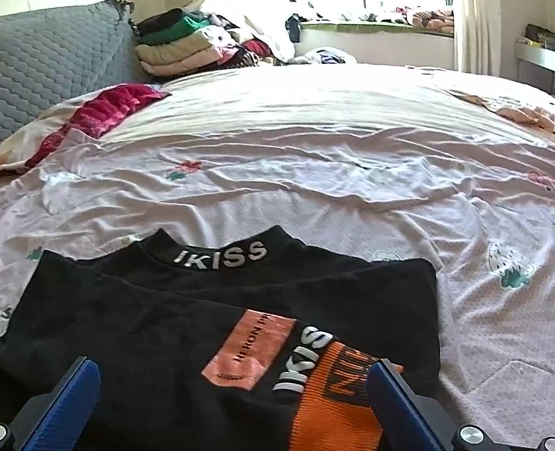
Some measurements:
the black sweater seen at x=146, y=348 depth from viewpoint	225 millimetres
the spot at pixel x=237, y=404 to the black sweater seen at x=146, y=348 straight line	87 millimetres
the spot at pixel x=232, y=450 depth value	157 millimetres
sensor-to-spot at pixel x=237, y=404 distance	180 millimetres
